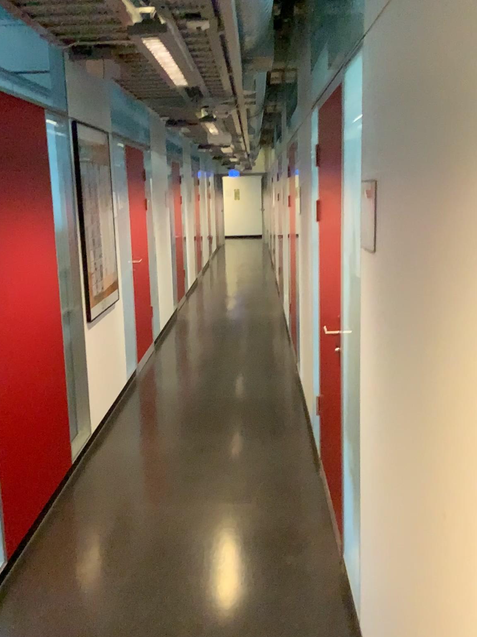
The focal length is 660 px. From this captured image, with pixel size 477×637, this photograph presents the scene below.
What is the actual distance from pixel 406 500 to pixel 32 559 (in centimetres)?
215

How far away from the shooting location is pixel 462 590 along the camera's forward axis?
3.77 feet

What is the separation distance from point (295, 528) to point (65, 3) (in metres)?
2.54

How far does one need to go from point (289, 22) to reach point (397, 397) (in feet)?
10.3

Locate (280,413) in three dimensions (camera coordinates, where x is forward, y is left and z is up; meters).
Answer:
(4.94, -0.31, -0.71)

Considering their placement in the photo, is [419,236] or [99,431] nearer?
[419,236]

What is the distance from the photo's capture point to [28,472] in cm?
318

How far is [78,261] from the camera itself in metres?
4.28

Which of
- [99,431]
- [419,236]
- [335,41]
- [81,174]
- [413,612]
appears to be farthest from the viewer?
[99,431]

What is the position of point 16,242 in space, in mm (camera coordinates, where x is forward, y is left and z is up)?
(3133, 1055, 360)

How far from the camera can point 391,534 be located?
178 centimetres

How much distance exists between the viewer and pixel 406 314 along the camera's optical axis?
1.55 m

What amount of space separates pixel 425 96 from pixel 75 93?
339 centimetres

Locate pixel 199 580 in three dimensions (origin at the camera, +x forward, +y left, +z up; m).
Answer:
(2.89, 0.17, -1.14)

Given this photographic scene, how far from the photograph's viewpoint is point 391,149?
1.64m

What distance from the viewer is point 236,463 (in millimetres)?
4094

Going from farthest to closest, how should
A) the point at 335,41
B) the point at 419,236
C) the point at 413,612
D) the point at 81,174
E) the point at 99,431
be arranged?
the point at 99,431 → the point at 81,174 → the point at 335,41 → the point at 413,612 → the point at 419,236

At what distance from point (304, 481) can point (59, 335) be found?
5.34ft

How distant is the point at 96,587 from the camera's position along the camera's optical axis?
9.41ft

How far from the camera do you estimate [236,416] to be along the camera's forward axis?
4883mm

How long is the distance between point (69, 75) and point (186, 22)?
2.00m

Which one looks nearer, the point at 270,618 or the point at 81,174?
the point at 270,618

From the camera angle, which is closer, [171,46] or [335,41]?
[171,46]
